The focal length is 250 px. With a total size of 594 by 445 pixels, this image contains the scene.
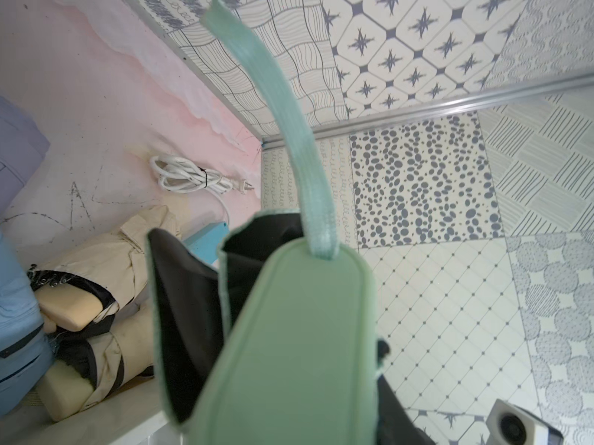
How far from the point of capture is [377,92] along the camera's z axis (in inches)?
24.25

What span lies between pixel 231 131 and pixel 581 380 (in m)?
0.89

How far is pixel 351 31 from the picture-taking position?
457 mm

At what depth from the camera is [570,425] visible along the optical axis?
0.48m

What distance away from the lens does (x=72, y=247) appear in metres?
0.28

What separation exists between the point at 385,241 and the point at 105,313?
0.58 m

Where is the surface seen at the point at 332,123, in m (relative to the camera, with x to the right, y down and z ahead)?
(0.109, -0.278, 0.740)

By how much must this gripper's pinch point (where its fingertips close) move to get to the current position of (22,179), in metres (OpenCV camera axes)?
(-0.241, -0.083, 0.129)

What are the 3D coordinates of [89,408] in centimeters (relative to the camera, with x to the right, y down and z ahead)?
(-19.0, 16.1, 24.3)

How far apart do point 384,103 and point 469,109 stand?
0.740ft

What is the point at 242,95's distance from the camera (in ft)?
2.02

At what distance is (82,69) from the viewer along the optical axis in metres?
0.30

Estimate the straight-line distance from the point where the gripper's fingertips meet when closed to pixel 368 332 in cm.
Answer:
4.1

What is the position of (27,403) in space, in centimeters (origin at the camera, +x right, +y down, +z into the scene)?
(-24.1, 15.2, 23.9)

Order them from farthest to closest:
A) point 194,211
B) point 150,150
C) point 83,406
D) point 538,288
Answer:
point 538,288 → point 194,211 → point 150,150 → point 83,406

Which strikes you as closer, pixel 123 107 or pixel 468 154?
pixel 123 107

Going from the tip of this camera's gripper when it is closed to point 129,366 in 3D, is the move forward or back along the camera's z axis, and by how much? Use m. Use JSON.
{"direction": "forward", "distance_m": 0.179}

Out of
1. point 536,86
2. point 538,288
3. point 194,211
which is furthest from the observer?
point 536,86

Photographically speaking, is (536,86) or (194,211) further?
(536,86)

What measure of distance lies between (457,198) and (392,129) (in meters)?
0.25

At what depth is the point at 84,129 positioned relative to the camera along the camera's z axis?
30.2cm

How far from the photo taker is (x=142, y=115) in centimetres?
37.8

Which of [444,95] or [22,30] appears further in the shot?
[444,95]

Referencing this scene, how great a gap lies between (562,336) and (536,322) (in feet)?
0.16

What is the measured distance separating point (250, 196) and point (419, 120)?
0.51 m

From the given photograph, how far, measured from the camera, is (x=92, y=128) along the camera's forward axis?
31.1cm

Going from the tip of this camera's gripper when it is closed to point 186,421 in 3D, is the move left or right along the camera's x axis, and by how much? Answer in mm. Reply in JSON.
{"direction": "left", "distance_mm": 38}
